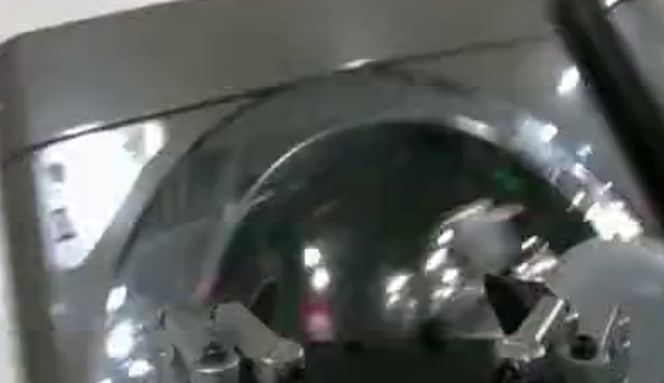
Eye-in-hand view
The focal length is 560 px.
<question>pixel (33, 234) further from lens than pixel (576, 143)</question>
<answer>no</answer>
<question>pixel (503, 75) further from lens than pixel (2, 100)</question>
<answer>yes</answer>
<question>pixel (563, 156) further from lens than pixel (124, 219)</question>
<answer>yes</answer>
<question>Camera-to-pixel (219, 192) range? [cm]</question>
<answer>It's roughly 52.4 centimetres from the lens.</answer>
